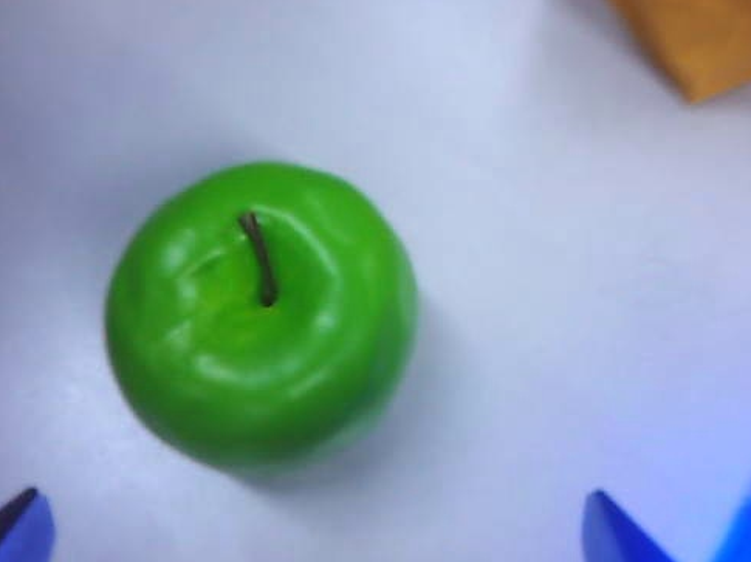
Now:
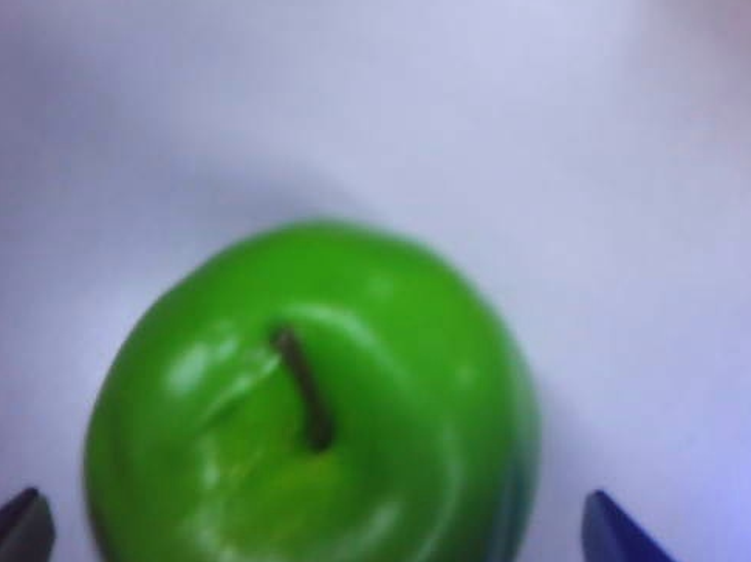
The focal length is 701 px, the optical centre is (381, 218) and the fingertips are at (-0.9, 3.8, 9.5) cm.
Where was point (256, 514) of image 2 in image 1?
[222, 332]
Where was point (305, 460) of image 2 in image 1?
[257, 308]
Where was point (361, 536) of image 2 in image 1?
[290, 351]
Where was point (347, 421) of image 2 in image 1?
[287, 282]
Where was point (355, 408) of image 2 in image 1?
[293, 272]
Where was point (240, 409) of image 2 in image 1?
[216, 266]
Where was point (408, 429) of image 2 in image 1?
[327, 289]
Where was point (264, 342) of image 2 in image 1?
[235, 224]
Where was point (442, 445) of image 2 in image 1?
[348, 300]
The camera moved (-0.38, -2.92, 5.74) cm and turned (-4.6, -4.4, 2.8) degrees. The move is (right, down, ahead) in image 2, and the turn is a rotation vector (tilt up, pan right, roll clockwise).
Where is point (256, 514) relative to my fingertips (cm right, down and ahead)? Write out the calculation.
Same point in image 1: (222, 332)
Lens distortion: small
Corrected for the turn = (222, 332) rotated by (4.6, 4.4, -2.8) degrees = (283, 280)
Shift in y = 280 − 514 = -234 px
Pixels from centre = 280 − 218 = 62 px
Depth = (focal length × move down − pixels from centre × move ahead) / shift = (701 × (-2.92) − 62 × 5.74) / (-234) = (-2046.92 − 355.88) / (-234) = -2402.8 / (-234) = 10.3 cm
Right of the camera = (x − centre x) × depth / focal length = (256 − 381) × 10.3 / 701 = -1.8 cm
Down from the camera = (y − centre y) × depth / focal length = (514 − 218) × 10.3 / 701 = 4.3 cm
From the fingertips = (right, down, depth) − fingertips = (-1.8, 4.3, 10.3) − (-0.9, 3.8, 9.5) = (-0.9, 0.5, 0.8) cm
If I closed now, would that point be between the fingertips? yes
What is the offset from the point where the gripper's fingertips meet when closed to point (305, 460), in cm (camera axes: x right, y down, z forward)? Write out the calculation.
Same point in image 1: (257, 308)
Lens distortion: small
Corrected for the turn = (257, 308) rotated by (4.6, 4.4, -2.8) degrees = (316, 255)
Shift in y = 255 − 460 = -205 px
Pixels from centre = 255 − 218 = 37 px
Depth = (focal length × move down − pixels from centre × move ahead) / shift = (701 × (-2.92) − 37 × 5.74) / (-205) = (-2046.92 − 212.38) / (-205) = -2259.3 / (-205) = 11.0 cm
Right of the camera = (x − centre x) × depth / focal length = (305 − 381) × 11.0 / 701 = -1.2 cm
Down from the camera = (y − centre y) × depth / focal length = (460 − 218) × 11.0 / 701 = 3.8 cm
From the fingertips = (right, down, depth) − fingertips = (-1.2, 3.8, 11.0) − (-0.9, 3.8, 9.5) = (-0.3, 0.0, 1.5) cm
If I closed now, would that point be between the fingertips? maybe
